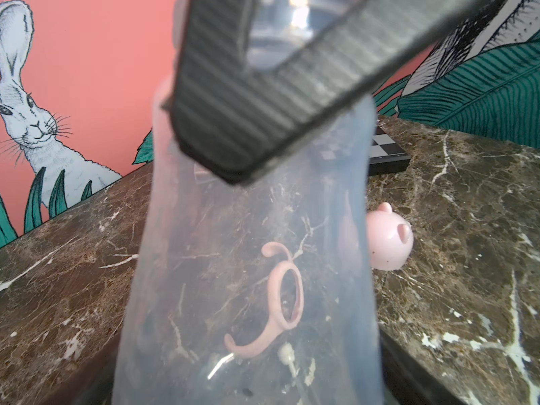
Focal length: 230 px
Measured from the camera, the point at 363,199 is 392 millimetres away.
The distance from the pink eared cap near 388,241 to the point at 85,259 is 416 millimetres.
Measured from the camera, the pink eared cap near 388,241 is 285 millimetres away.
The distance between the camera and the point at 395,109 comes out to 650 millimetres.
From where the picture was taken, the point at 45,67 is about 323 millimetres away.
The distance between the camera and the point at 80,278 comes out to 293 millimetres.
